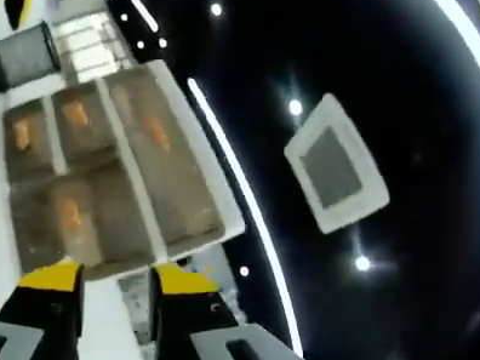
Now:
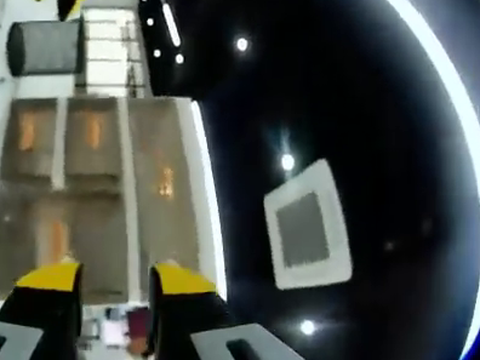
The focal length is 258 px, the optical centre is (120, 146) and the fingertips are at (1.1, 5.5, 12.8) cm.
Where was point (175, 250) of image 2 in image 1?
[190, 199]
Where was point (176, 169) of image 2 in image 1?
[168, 126]
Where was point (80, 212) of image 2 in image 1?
[87, 189]
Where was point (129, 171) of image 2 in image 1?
[121, 137]
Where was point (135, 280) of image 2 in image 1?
[156, 237]
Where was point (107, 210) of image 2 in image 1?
[112, 180]
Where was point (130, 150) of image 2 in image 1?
[118, 119]
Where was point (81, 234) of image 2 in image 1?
[94, 209]
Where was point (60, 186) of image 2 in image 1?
[62, 170]
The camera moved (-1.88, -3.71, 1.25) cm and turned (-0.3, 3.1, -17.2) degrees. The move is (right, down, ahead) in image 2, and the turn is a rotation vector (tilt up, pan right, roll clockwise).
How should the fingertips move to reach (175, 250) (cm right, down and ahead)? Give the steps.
Match in image 1: (190, 199)
Lens distortion: too large to triangulate
Estimated depth ≈ 22.9 cm
Right of the camera ≈ 5.2 cm
Down from the camera ≈ 10.0 cm
From the fingertips = (right, down, depth) − fingertips = (5.2, 10.0, 22.9) − (1.1, 5.5, 12.8) = (4.1, 4.5, 10.1) cm
Between the fingers? no
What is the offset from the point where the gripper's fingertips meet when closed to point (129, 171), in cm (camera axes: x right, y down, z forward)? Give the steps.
Match in image 1: (121, 137)
Lens distortion: small
Without the rotation = (121, 137) rotated by (0.3, -3.1, 17.2) degrees = (110, 134)
Shift in y = 134 − 171 = -37 px
Pixels from centre = 134 − 146 = -12 px
Depth = (focal length × move down − pixels from centre × move ahead) / shift = (258 × (-3.71) − (-12) × 1.25) / (-37) = (-957.18 − (-15)) / (-37) = -942.18 / (-37) = 25.5 cm
Right of the camera = (x − centre x) × depth / focal length = (129 − 120) × 25.5 / 258 = 0.9 cm
Down from the camera = (y − centre y) × depth / focal length = (171 − 146) × 25.5 / 258 = 2.5 cm
From the fingertips = (right, down, depth) − fingertips = (0.9, 2.5, 25.5) − (1.1, 5.5, 12.8) = (-0.2, -3.0, 12.7) cm
Between the fingers? no
